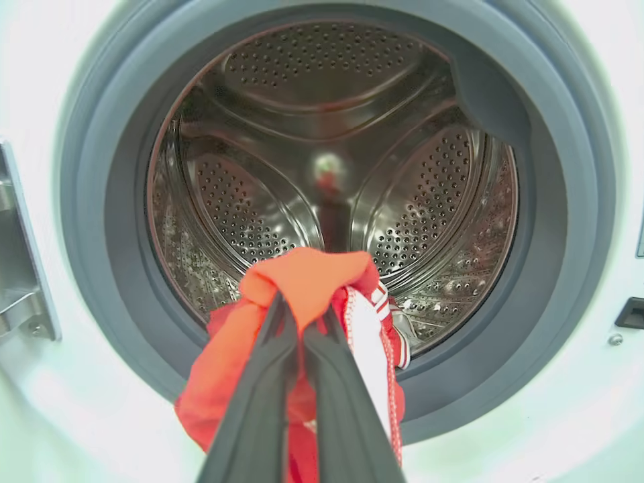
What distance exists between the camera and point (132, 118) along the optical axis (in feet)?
0.522

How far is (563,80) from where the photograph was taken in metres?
0.151

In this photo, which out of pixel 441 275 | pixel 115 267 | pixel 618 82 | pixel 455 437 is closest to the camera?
pixel 618 82

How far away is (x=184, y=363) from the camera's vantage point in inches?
10.00

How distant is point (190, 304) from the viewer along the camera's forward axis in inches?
11.88

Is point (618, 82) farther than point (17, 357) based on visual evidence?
No

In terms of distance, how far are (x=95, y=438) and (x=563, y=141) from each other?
0.371 meters

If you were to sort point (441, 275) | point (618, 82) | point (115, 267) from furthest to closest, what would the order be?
point (441, 275) → point (115, 267) → point (618, 82)

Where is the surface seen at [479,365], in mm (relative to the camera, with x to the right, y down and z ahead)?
(119, 95, 254)

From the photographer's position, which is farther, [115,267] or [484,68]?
[115,267]

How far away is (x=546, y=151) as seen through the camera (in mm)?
171

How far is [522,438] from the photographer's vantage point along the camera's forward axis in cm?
25.0

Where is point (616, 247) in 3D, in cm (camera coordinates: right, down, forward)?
(16.7, 0.4, 18.8)

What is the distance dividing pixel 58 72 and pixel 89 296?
0.133 metres

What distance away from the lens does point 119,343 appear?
0.220m

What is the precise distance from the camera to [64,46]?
0.465 ft

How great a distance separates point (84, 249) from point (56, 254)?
0.78 inches

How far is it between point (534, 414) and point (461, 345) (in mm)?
69

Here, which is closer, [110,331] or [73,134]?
[73,134]

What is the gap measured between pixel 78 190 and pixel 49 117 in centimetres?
4.0

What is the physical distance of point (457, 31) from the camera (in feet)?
0.458

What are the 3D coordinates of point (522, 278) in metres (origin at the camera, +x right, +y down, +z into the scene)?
(0.143, 0.026, 0.239)

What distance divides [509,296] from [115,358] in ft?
0.971
